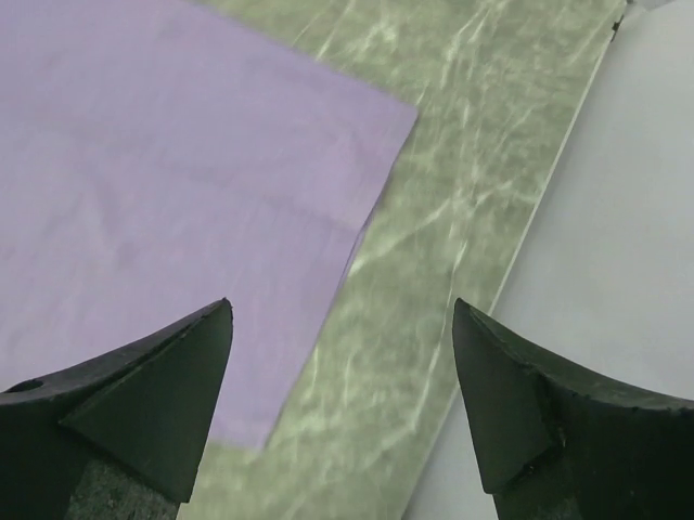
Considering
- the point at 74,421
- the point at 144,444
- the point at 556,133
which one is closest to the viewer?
the point at 74,421

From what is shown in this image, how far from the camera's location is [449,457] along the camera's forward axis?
465 millimetres

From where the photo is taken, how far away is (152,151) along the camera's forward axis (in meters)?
0.34

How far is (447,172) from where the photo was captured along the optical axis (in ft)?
1.33

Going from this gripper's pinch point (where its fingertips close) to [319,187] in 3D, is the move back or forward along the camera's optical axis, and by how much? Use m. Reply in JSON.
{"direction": "forward", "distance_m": 0.232}

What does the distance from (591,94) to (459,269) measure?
223 millimetres

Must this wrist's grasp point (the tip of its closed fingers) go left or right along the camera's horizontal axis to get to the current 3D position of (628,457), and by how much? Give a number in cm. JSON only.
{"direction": "right", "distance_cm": 4.0}

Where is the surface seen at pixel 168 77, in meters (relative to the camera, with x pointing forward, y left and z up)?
(0.334, 0.148, 0.143)

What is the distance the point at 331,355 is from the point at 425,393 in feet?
0.38

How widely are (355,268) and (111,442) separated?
331 mm

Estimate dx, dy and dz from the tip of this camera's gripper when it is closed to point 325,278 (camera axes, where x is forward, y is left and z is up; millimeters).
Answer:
(252, 22, -1)

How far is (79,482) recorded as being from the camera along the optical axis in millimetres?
70

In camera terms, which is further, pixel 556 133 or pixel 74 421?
pixel 556 133

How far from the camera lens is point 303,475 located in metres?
0.44

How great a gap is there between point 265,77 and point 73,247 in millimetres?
209

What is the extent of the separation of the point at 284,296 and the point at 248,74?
19.3 centimetres

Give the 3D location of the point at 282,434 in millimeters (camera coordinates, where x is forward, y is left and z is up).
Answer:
(424, 73, -177)

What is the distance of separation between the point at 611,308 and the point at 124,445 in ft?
1.19

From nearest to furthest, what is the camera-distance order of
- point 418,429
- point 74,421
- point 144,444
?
1. point 74,421
2. point 144,444
3. point 418,429

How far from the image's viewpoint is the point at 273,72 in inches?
13.84

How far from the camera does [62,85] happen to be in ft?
1.04

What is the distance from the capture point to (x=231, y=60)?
34.2cm

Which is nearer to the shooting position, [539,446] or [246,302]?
[539,446]

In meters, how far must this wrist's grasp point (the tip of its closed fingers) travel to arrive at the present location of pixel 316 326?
0.27

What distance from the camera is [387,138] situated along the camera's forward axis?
0.39 metres

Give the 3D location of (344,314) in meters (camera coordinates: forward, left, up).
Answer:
(0.413, 0.011, -0.055)

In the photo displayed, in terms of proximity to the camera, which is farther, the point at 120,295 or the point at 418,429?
the point at 418,429
